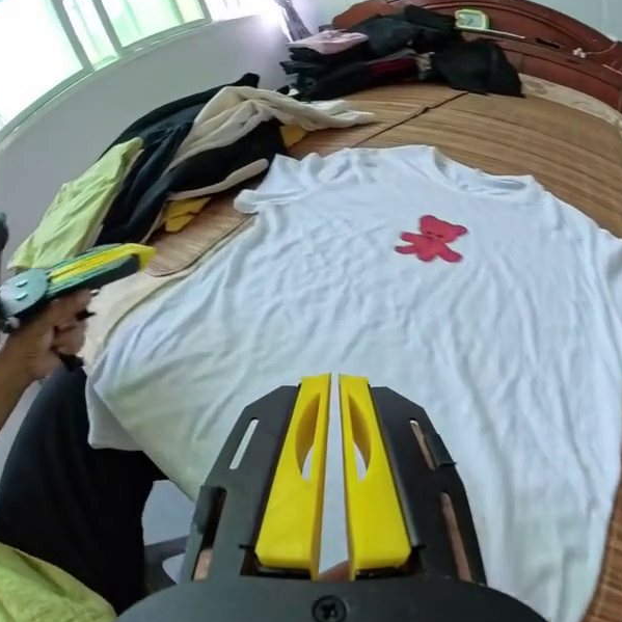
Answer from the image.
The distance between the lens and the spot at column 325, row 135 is 0.74 m.
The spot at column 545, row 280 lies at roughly 0.30 m from the camera.
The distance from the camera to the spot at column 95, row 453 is 0.30 m.
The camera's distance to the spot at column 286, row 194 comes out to 0.52 m.
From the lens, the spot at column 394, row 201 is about 0.45 m away.
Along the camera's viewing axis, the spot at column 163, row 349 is 0.33 m out.
